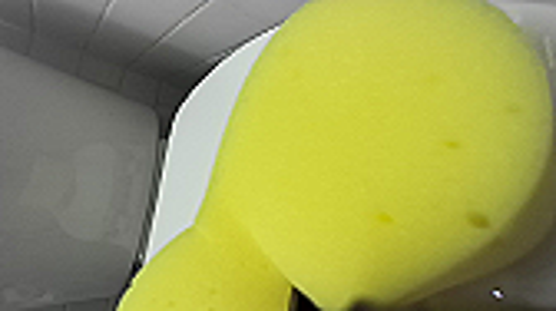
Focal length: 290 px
Looking at this photo, what's the depth of point x=44, y=210? (Unit: cm) Leave out the unit.

37.6

Estimate how far from the lens point x=44, y=167 is. (Unit: cm) Leave out the unit.

37.3

Looking at this photo, what's the depth of point x=44, y=213? (Unit: cm) Leave out the unit.

37.6

i need the depth for point x=143, y=117
(Unit: cm) Leave out the unit.

47.0

What's the camera depth reading for point x=107, y=266? (Unit: cm) Leave out the unit.

43.6

